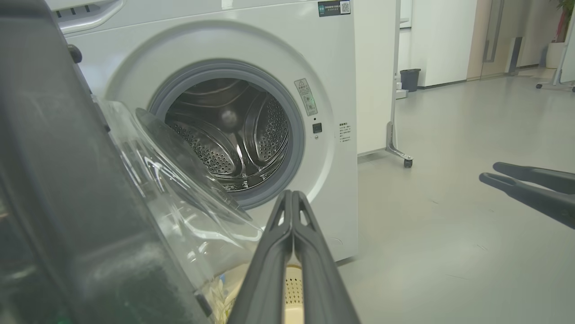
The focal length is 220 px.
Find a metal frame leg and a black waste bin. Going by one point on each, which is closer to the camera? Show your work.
Metal frame leg: at (390, 137), depth ≈ 130.8 cm
Black waste bin: at (409, 79), depth ≈ 292.7 cm
Compare the depths: 130.8 < 292.7
Closer: metal frame leg
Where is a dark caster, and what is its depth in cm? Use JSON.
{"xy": [407, 162], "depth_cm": 123.1}
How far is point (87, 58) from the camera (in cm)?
34.2
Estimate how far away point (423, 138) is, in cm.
158.0
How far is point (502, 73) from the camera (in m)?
3.05
